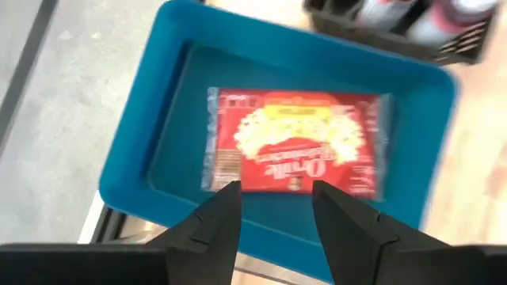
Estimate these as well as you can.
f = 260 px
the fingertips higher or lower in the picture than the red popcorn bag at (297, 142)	lower
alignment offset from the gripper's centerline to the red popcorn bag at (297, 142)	28 millimeters to the right, 25 millimeters down
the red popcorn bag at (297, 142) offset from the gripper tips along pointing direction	129 millimeters
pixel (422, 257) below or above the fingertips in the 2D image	below
